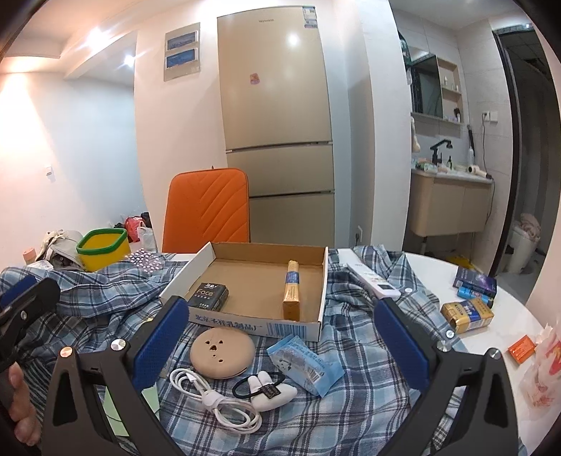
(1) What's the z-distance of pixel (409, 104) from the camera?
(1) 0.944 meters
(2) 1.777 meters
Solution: 1
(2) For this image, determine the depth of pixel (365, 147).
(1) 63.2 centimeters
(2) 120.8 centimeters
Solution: 2
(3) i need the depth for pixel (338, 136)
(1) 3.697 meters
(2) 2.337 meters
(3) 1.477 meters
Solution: 3
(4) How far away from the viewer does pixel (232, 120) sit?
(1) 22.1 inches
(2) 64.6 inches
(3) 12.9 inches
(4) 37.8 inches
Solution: 4
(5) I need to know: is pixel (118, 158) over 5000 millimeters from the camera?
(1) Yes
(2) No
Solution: 2
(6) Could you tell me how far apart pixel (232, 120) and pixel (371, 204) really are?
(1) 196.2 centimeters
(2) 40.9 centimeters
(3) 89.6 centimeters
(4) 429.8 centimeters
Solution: 3
